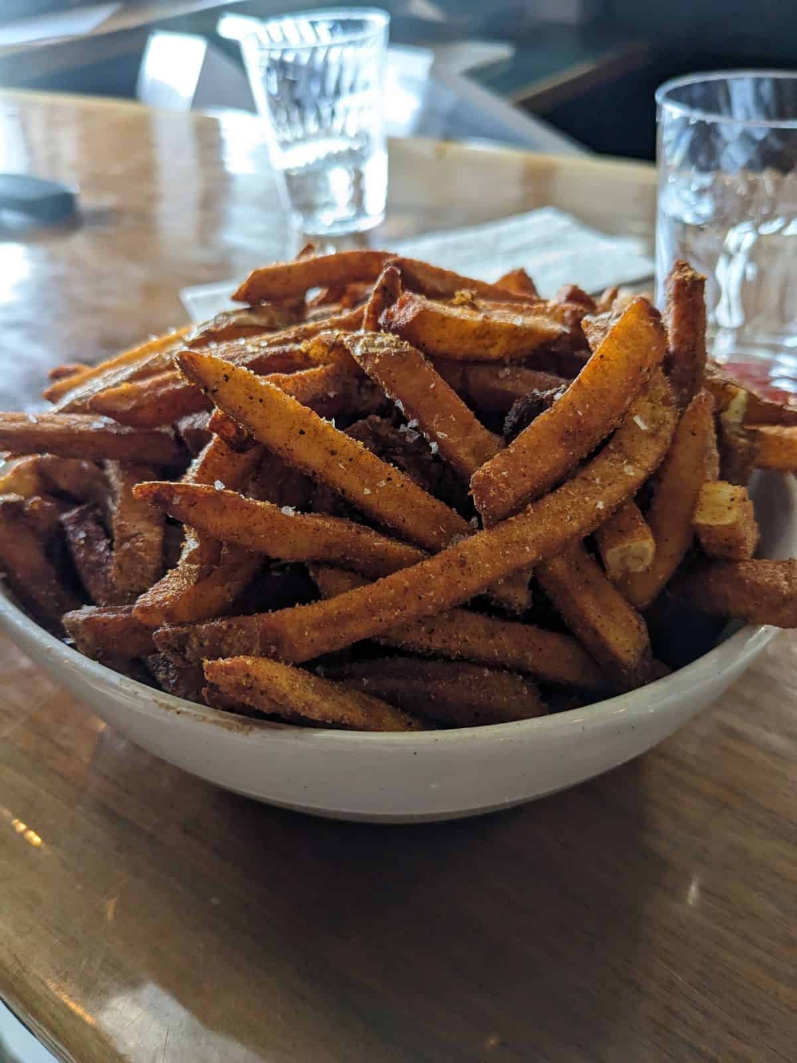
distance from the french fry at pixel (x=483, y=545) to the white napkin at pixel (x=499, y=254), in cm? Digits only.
28.3

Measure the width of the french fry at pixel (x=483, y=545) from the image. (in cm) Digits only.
1.2

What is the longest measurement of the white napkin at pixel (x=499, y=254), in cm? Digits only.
20.0

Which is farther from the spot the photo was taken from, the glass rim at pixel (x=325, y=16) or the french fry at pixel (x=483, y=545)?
glass rim

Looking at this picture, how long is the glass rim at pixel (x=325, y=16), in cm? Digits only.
7.3

